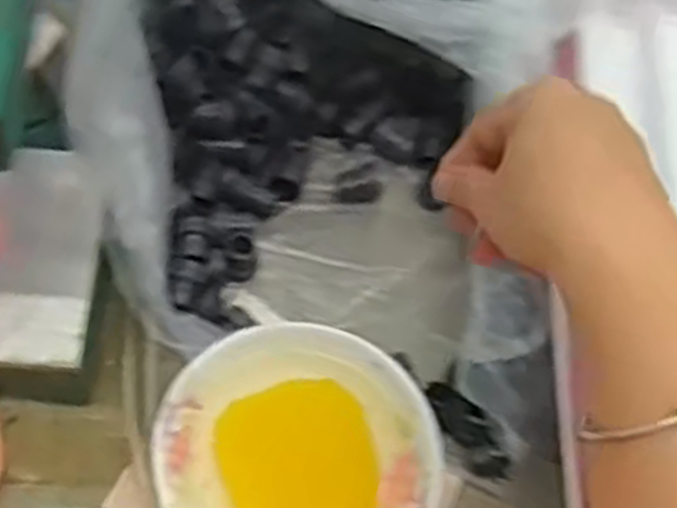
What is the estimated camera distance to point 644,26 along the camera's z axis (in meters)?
0.535

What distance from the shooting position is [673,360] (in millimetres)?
323

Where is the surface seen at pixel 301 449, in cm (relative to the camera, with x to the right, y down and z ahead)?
(-1.9, 9.6, 46.4)

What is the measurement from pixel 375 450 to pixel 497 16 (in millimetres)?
212

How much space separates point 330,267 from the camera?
1.767 ft

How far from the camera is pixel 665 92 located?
519mm

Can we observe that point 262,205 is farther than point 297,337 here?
Yes

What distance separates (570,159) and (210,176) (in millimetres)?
225

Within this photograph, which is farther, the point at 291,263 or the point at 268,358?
the point at 291,263

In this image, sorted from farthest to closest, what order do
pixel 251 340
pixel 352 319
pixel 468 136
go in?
pixel 352 319
pixel 251 340
pixel 468 136

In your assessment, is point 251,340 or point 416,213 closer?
point 251,340

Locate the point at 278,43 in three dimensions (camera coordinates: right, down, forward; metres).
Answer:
(-0.034, -0.117, 0.533)

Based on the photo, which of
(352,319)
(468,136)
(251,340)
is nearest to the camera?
(468,136)

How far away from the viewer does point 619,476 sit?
0.334m

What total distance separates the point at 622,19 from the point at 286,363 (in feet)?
0.844

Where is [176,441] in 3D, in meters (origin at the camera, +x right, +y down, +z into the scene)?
(-0.079, 0.091, 0.451)

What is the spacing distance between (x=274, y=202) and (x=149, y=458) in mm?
169

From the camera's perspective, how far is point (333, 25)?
0.539 metres

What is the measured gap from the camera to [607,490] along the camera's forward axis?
33.8cm

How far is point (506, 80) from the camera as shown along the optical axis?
432mm

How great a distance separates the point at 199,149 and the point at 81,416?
0.519 feet

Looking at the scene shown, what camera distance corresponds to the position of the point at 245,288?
1.713 ft

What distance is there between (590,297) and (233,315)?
8.15 inches
